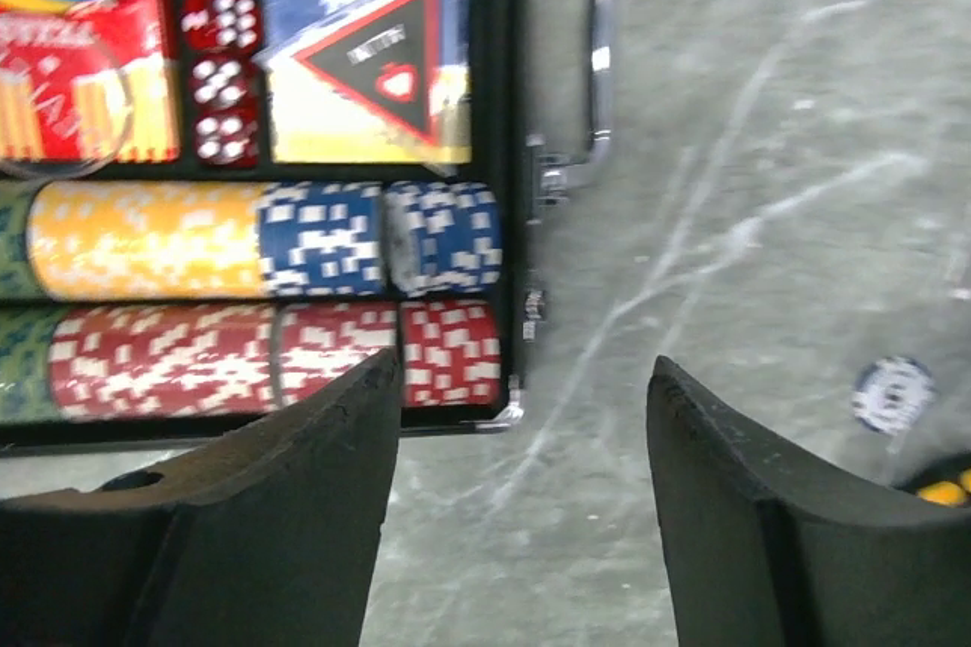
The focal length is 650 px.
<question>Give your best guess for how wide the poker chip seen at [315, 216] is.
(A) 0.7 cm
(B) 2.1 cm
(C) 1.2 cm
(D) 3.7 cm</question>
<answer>D</answer>
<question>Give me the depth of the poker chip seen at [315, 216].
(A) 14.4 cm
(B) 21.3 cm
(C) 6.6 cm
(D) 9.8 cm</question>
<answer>B</answer>
